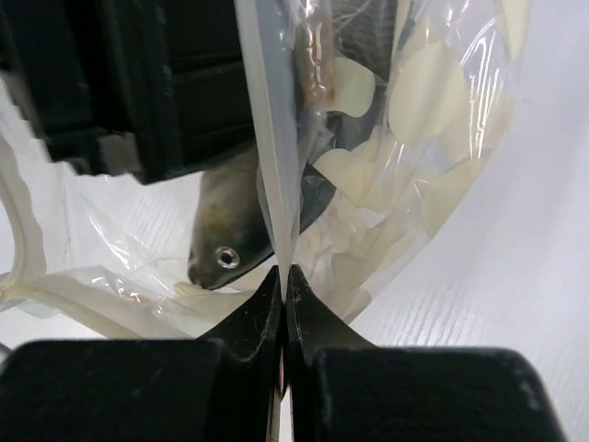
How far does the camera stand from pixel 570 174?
0.241 metres

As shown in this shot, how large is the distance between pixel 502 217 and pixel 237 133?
0.207m

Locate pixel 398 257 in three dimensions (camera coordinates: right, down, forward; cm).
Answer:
(6.9, 2.2, 24.0)

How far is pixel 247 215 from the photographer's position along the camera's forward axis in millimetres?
141

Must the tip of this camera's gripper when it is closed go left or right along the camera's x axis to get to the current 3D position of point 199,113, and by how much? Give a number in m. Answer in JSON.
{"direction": "left", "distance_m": 0.021}

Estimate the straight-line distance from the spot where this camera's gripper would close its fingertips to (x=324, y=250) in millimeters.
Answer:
92

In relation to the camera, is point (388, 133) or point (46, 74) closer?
point (46, 74)

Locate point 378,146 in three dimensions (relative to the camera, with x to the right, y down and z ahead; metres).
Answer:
(0.055, -0.051, 0.237)

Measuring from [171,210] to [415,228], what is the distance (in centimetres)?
17.6

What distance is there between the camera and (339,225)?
23.7 cm

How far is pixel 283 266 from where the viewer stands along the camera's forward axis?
13.7cm

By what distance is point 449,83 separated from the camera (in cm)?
25.0

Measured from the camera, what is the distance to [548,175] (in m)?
0.243

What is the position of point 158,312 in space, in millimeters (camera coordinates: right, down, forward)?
(-95, 62, 252)

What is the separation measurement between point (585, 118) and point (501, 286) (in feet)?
0.434

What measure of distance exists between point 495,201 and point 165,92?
23.3 cm

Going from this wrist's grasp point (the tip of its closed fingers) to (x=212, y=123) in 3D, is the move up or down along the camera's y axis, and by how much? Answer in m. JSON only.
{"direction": "up", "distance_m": 0.048}

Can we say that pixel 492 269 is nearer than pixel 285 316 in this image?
No

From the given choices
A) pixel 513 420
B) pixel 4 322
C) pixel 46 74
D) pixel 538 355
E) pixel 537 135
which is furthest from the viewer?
pixel 4 322

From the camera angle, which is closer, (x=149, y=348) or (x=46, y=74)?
(x=149, y=348)

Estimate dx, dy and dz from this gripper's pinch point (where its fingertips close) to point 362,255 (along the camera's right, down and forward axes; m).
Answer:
(0.049, 0.001, 0.091)

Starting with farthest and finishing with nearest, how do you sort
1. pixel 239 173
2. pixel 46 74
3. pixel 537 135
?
pixel 537 135 → pixel 239 173 → pixel 46 74

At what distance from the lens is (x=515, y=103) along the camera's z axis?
25.3 centimetres

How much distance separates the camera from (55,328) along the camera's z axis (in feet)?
0.905

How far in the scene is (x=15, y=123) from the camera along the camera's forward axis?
29.2 centimetres

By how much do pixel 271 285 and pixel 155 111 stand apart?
6.5 cm

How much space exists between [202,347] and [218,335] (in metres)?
0.047
